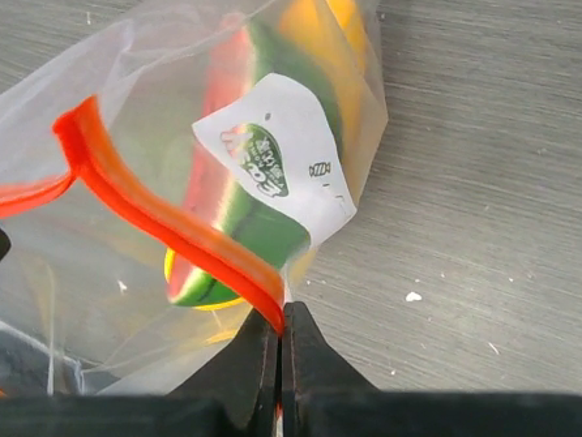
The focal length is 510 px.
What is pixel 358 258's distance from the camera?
15.19 inches

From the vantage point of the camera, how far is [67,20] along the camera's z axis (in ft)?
1.555

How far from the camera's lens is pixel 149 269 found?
47.9cm

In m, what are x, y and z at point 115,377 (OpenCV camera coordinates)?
(-0.179, 0.162, 0.511)

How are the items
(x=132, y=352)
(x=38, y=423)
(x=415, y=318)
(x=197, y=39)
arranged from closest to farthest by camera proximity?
(x=38, y=423), (x=415, y=318), (x=197, y=39), (x=132, y=352)

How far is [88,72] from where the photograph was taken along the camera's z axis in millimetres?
470

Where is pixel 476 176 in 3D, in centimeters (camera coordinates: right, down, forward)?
(12.4, -2.8, 34.3)

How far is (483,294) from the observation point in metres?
0.350

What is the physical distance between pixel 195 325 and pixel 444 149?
0.266 meters

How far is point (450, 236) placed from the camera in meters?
0.355

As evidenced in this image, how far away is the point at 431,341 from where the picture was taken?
370 millimetres

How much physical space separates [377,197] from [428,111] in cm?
6.8

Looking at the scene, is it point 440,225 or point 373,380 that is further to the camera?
point 373,380

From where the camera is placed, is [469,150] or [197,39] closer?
[469,150]

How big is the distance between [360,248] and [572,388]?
6.69 inches

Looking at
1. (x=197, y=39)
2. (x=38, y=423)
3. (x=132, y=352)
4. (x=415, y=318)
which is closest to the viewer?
(x=38, y=423)

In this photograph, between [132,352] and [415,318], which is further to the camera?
[132,352]

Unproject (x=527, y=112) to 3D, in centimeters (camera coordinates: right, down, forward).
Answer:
(14.9, -6.6, 32.5)

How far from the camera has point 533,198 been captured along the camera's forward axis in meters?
0.330

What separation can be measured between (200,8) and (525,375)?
1.194ft

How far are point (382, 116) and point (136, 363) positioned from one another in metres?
0.335

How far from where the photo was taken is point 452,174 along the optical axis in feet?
1.145

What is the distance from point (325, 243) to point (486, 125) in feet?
0.462
